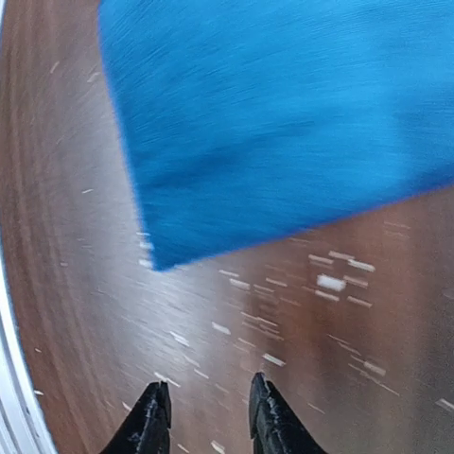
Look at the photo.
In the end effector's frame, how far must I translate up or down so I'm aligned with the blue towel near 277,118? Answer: Up by 7.7 cm.
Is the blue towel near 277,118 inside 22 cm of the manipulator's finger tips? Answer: Yes.
